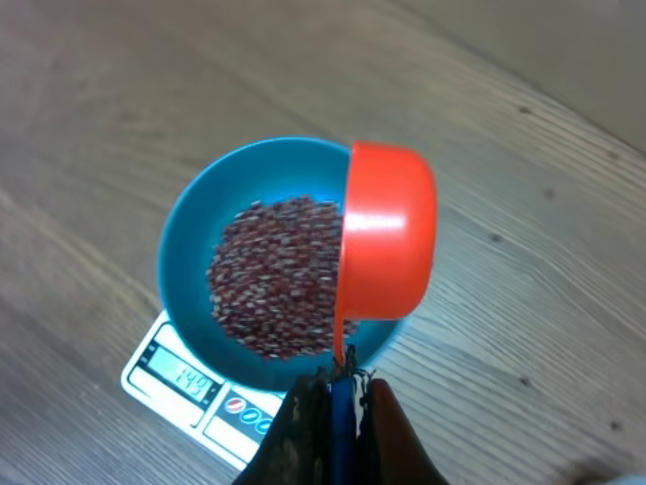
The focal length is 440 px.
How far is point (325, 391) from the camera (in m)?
0.081
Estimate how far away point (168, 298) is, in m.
0.276
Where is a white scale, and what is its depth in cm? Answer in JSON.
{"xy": [222, 412], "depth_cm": 33.5}
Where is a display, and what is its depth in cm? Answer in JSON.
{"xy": [193, 383], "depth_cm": 34.0}
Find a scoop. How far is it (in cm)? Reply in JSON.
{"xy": [390, 194], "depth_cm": 13.3}
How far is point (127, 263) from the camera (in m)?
0.374
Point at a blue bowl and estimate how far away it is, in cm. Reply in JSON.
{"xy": [280, 169], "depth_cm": 32.4}
